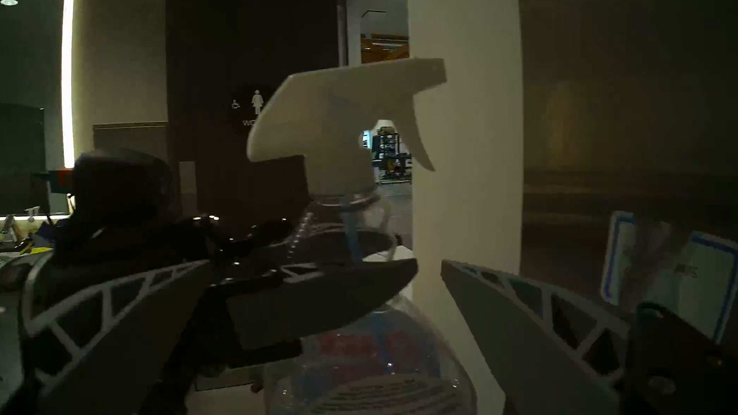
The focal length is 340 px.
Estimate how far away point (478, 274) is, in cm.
9.2
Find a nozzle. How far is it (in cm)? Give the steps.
Pixel: (345, 109)
Endpoints: (340, 66), (357, 193)
Size in pixels = √((357 − 340)² + (193 − 66)²) = 128 px
True size ≈ 5.8 cm
Distance from the camera = focal length × true size / size in pixels = 340 × 5.8 / 128 = 15.4 cm
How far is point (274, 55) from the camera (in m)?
1.778
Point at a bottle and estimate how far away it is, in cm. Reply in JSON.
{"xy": [380, 412], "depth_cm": 14.9}
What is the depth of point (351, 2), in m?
1.900
